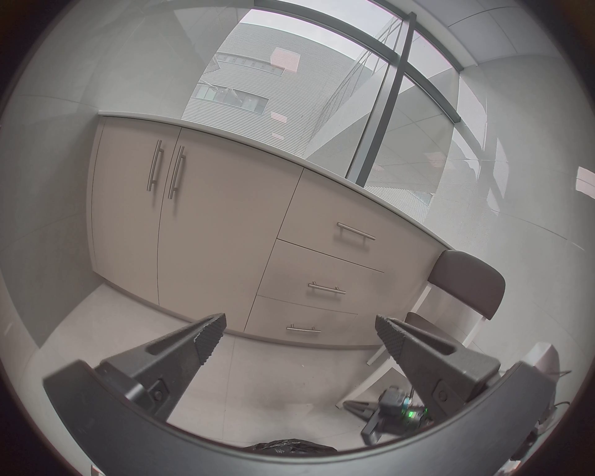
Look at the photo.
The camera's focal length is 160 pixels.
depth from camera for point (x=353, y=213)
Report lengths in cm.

48.4 centimetres.

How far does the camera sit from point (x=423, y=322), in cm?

53.1 centimetres.

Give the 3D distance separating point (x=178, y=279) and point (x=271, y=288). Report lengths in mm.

335 millimetres.

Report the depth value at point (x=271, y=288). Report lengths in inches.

21.1 inches.

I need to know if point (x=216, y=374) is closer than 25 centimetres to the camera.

No.

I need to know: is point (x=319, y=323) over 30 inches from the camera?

No.

